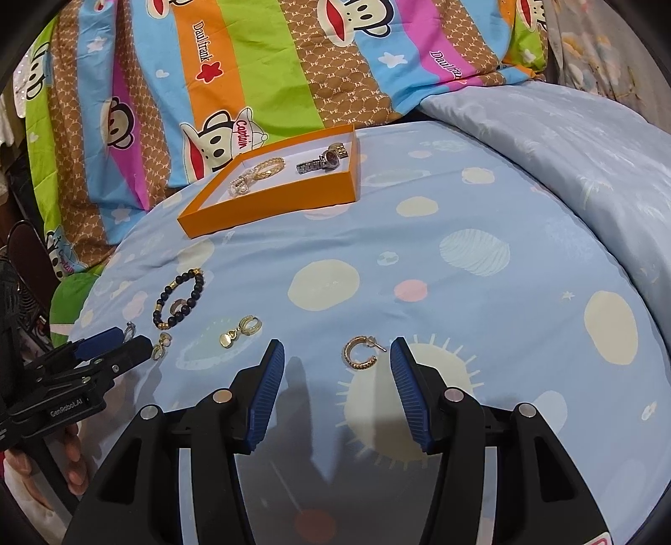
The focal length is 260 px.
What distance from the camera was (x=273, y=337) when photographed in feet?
0.50

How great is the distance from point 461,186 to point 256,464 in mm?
262

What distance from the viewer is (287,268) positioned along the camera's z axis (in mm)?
190

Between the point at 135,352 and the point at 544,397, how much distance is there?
0.25 metres

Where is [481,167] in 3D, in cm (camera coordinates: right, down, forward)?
(15.4, -12.3, 22.8)

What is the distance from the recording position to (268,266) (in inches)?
7.77

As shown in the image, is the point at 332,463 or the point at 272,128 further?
the point at 272,128

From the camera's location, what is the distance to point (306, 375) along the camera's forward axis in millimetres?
130

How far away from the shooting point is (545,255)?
5.30 inches

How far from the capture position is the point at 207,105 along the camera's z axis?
44.3 cm

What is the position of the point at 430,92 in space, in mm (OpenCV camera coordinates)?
(183, -374, 388)

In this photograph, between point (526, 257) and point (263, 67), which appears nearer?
point (526, 257)

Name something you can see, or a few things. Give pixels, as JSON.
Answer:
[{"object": "gold hoop earring", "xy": [360, 352]}]

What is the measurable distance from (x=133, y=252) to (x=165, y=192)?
28.1 centimetres

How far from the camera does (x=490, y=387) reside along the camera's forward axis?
3.89 inches

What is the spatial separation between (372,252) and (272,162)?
11.11 inches

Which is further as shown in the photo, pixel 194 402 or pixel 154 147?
pixel 154 147

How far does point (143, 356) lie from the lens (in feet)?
0.47
